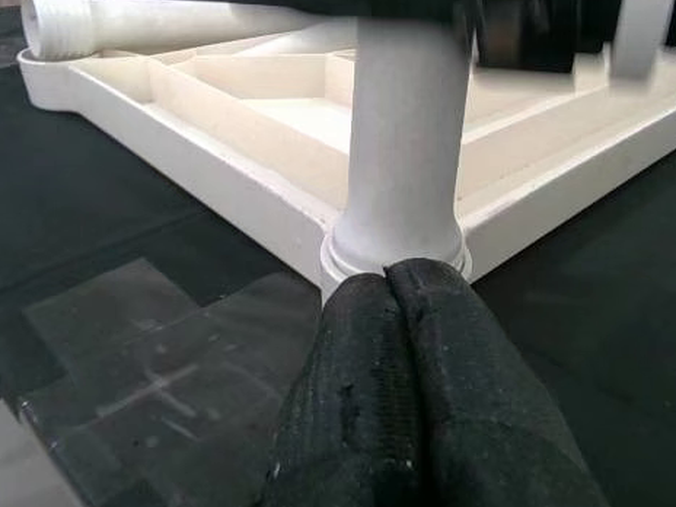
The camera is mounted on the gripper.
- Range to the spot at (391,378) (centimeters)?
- Close to 6.5cm.
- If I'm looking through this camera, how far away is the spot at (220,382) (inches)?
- 7.7in.
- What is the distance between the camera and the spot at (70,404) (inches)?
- I'd say 7.4in.
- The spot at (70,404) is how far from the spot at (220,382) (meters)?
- approx 0.046m
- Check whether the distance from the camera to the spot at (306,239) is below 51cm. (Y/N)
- Y
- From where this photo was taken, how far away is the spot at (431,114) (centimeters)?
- Its depth is about 14.9cm.
